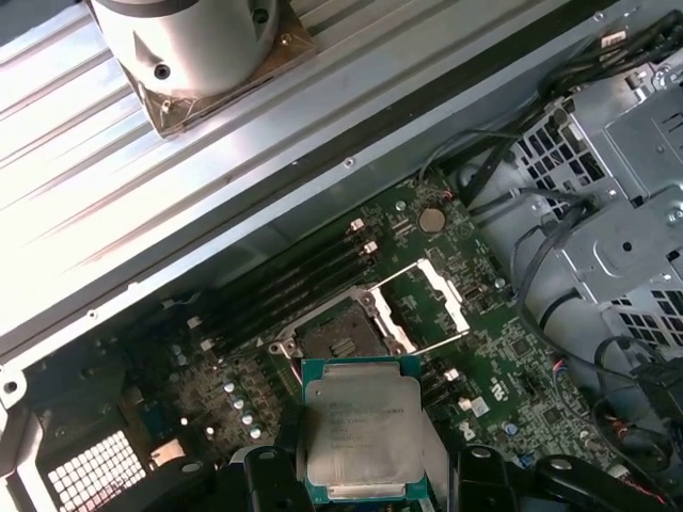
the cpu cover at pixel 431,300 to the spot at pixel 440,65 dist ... 19.9cm
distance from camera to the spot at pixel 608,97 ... 26.5cm
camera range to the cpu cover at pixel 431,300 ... 33.9cm
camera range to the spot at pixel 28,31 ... 38.6cm
